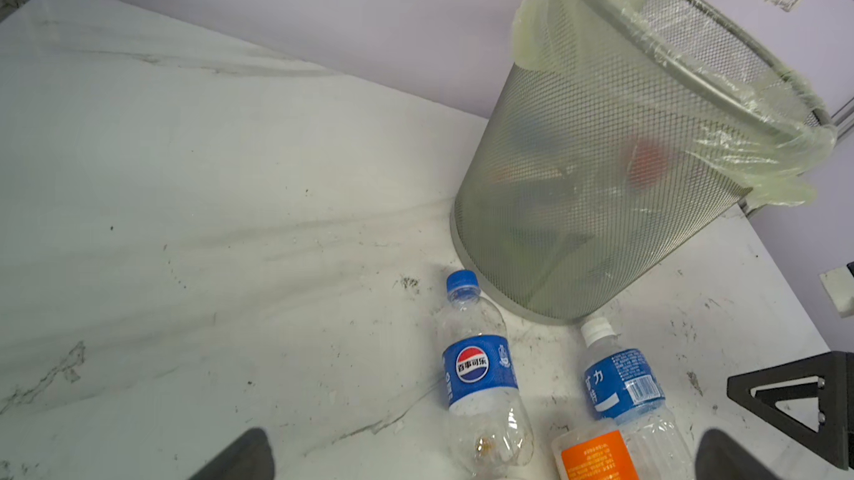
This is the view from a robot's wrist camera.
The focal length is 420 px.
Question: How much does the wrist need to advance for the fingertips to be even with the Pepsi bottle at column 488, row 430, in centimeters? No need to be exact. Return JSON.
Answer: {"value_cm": 15}

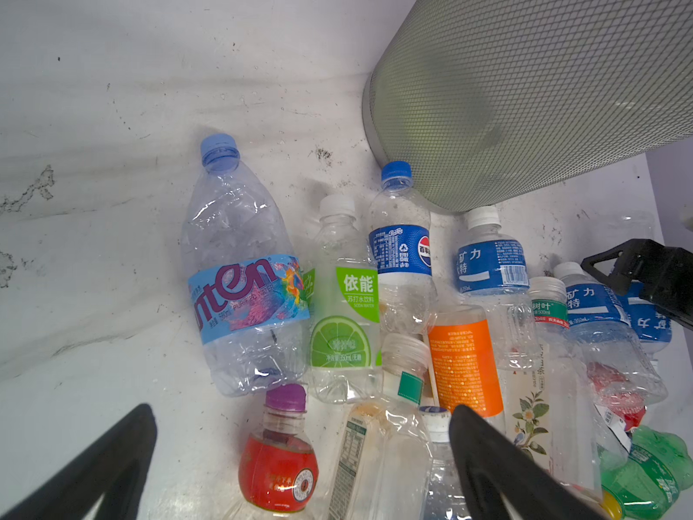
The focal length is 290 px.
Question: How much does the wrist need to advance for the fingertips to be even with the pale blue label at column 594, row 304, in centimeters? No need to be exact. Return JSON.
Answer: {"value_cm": 22}

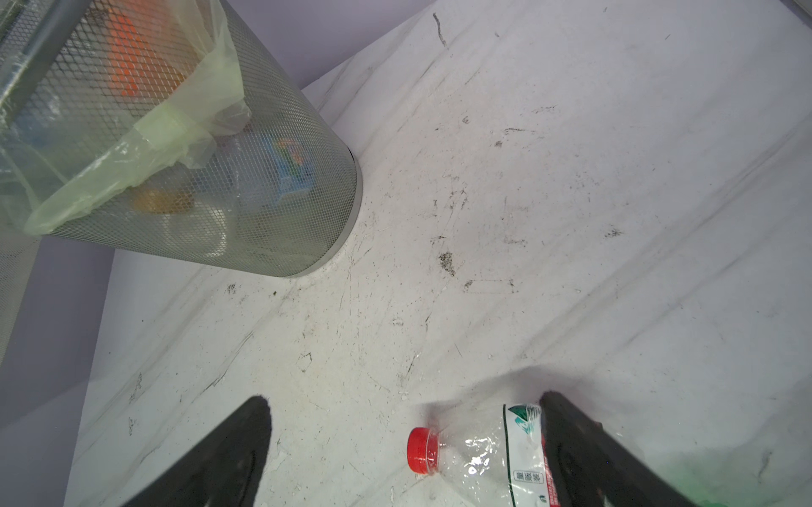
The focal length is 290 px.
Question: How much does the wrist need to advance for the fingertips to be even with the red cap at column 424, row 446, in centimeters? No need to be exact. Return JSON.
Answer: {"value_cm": 8}

